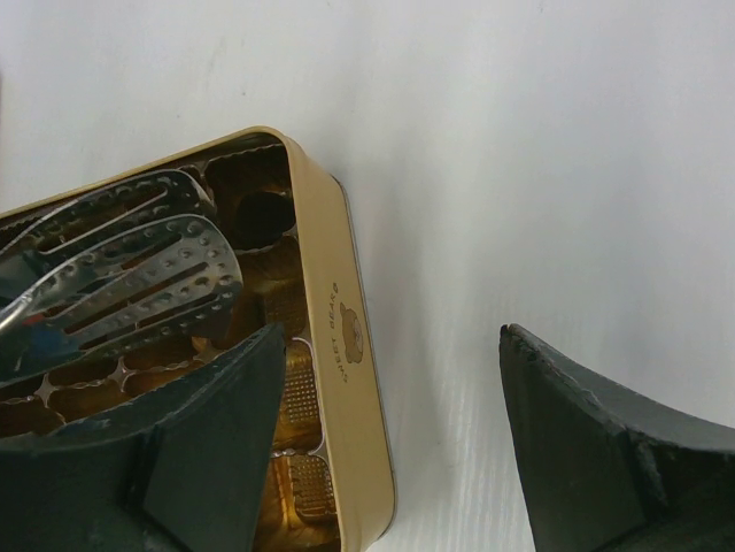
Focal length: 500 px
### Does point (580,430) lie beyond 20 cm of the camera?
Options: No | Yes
No

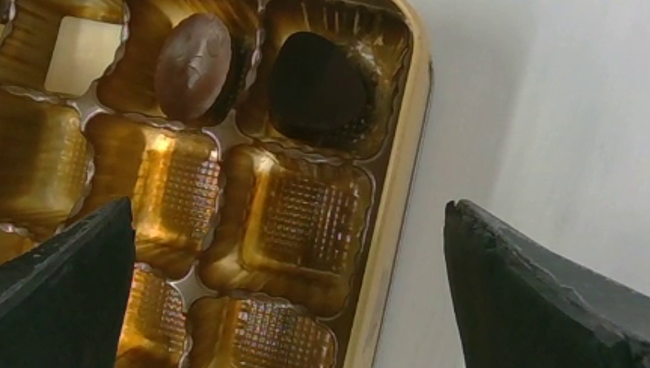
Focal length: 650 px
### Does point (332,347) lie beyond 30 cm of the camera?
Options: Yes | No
No

